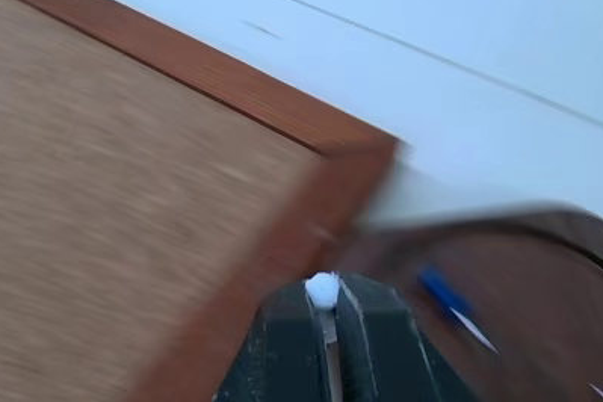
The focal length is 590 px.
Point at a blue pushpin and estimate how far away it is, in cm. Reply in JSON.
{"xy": [455, 309], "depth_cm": 14.7}
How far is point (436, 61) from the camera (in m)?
0.22
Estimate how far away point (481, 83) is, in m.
0.21
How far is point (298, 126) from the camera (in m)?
0.18
